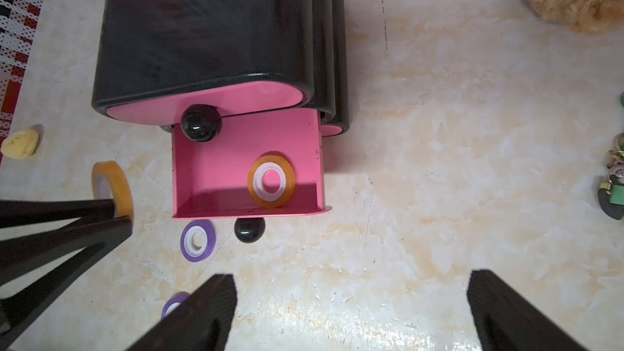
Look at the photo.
the glossy black knob @ <200, 125> left-right relation to gripper = left
the glossy black knob @ <200, 125> camera distance (centimetres) = 21.2
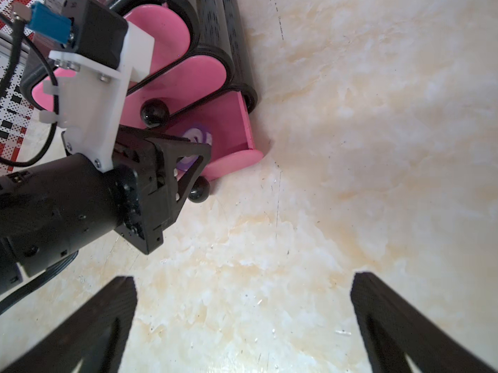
the glossy black knob @ <155, 114> left-right relation to gripper = left
the glossy black knob @ <155, 114> camera distance (centimetres) = 25.8
